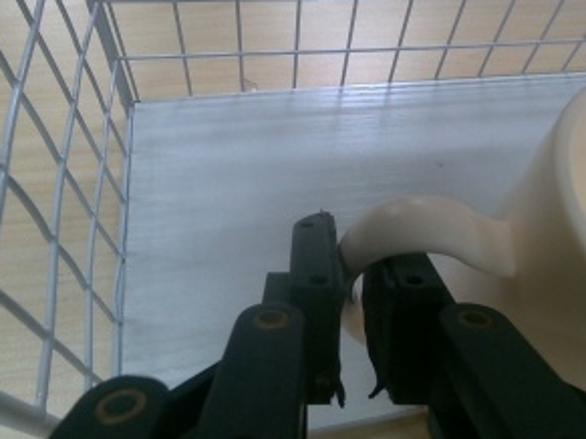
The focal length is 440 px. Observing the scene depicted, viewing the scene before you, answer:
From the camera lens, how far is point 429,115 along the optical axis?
0.224 metres

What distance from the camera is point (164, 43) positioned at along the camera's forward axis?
0.260 m

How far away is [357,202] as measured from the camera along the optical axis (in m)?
0.190

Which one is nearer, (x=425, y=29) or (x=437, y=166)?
(x=437, y=166)

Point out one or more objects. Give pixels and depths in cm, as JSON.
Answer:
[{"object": "white ribbed floor", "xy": [222, 184], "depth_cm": 19.1}]

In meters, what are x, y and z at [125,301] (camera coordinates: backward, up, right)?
(-0.157, -0.029, -0.060)

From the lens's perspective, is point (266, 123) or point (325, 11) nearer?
point (266, 123)

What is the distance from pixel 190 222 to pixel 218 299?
0.119 ft

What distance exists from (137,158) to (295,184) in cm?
7.1

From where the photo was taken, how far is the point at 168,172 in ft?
0.634

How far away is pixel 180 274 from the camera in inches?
6.51

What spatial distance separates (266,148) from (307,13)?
13.2cm

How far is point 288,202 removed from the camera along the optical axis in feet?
0.618

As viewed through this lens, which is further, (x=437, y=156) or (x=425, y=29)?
(x=425, y=29)

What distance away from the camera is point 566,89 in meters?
0.245

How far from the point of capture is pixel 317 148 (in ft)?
0.680

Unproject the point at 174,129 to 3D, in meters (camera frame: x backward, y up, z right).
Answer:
(-0.208, 0.042, -0.056)

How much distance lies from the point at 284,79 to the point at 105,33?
9.4 cm
